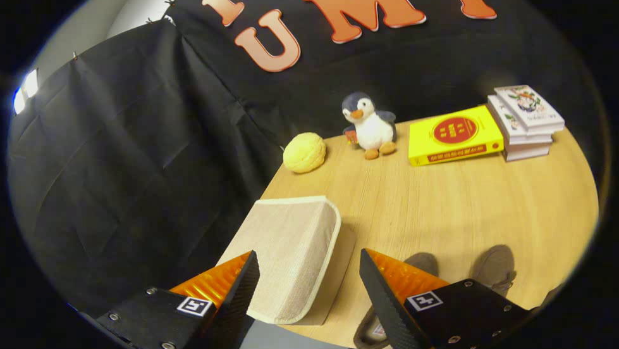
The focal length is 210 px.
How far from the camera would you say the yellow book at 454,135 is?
From the lens, the yellow book at 454,135 is about 443 mm away.
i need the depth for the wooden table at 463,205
From the lens, the wooden table at 463,205 is about 355 mm away.
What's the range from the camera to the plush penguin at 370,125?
The camera sees the plush penguin at 370,125 at a depth of 597 mm.
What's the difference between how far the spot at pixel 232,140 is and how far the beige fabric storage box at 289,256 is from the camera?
The depth gap between the beige fabric storage box at 289,256 and the farther spot at pixel 232,140 is 758 mm.
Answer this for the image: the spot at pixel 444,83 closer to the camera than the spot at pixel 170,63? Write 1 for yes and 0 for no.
1
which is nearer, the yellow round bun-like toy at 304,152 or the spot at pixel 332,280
Between the yellow round bun-like toy at 304,152 and the spot at pixel 332,280, the one closer to the camera is the spot at pixel 332,280.
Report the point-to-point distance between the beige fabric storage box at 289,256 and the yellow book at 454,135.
Measured point to point, the beige fabric storage box at 289,256 and the yellow book at 454,135 are 507 mm apart.
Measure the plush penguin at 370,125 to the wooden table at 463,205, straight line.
A straight line from the plush penguin at 370,125 to the wooden table at 463,205 would be 379 mm long.
